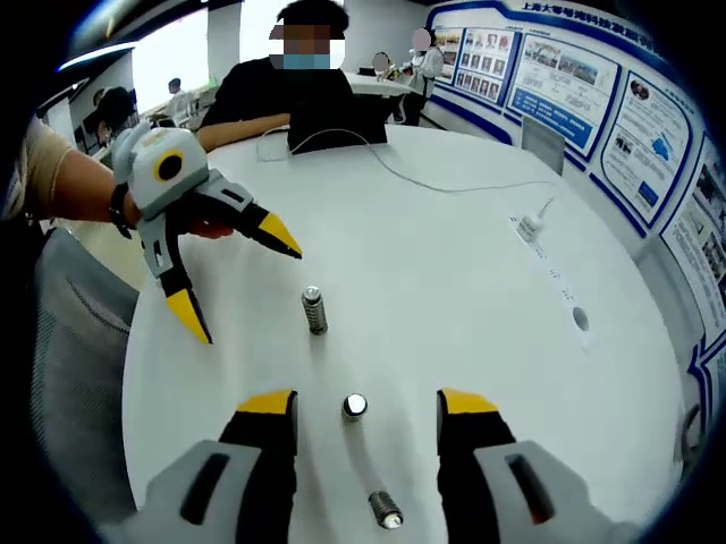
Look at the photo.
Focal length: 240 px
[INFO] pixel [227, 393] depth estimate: 165mm
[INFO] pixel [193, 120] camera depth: 2333mm
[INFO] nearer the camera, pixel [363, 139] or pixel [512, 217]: pixel [512, 217]
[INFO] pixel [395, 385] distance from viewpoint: 188mm
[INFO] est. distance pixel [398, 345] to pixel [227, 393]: 162mm
